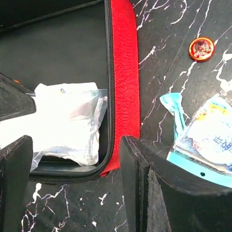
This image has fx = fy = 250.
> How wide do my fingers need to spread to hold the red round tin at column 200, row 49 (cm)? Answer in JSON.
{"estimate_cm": 2.5}
